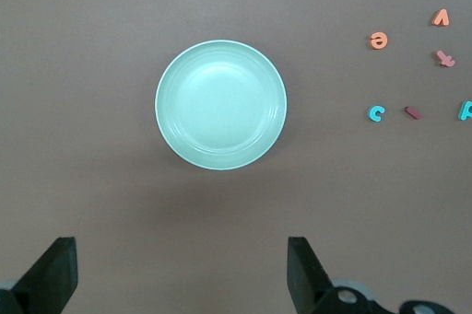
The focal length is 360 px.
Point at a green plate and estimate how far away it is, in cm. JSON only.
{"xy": [219, 96], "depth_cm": 55.6}
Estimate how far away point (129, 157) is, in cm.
57.0
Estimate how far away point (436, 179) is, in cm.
58.2
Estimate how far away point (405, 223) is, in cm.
59.0
